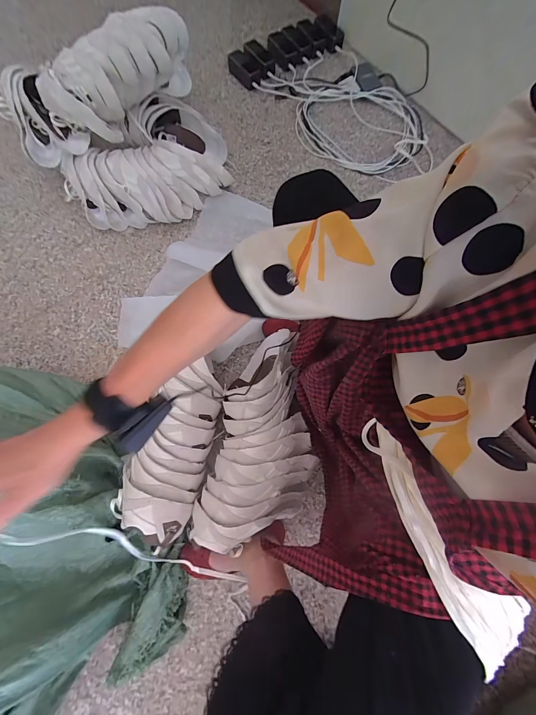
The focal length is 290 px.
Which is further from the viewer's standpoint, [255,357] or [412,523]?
[255,357]

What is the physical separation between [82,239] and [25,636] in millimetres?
886

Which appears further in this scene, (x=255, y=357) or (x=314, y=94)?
(x=314, y=94)

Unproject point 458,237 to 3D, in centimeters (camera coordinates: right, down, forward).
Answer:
(11.5, -7.2, 17.5)

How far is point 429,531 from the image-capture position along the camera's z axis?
0.313 meters

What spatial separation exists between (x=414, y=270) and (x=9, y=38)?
1698 millimetres

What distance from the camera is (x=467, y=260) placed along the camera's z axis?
0.593ft

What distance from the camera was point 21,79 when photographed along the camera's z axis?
691 millimetres

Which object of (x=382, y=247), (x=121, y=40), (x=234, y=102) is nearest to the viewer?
(x=382, y=247)

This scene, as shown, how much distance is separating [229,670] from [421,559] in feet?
0.970

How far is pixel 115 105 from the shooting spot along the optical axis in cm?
69.2

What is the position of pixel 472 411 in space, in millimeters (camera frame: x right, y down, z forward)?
(151, 40, 213)

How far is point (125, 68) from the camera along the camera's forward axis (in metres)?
0.669

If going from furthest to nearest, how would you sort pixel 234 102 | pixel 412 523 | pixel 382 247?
pixel 234 102, pixel 412 523, pixel 382 247

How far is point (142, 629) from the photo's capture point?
540mm

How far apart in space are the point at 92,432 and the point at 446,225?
32.7cm

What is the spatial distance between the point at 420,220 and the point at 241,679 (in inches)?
21.62

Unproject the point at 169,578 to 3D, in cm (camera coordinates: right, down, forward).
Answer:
(-20.1, 45.0, 59.0)

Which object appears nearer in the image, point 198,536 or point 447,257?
point 447,257

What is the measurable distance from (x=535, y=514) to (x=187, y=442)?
0.530 m

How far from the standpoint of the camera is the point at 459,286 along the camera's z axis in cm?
19.8

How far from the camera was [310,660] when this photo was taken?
37.5 cm

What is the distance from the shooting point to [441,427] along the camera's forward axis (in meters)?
0.239
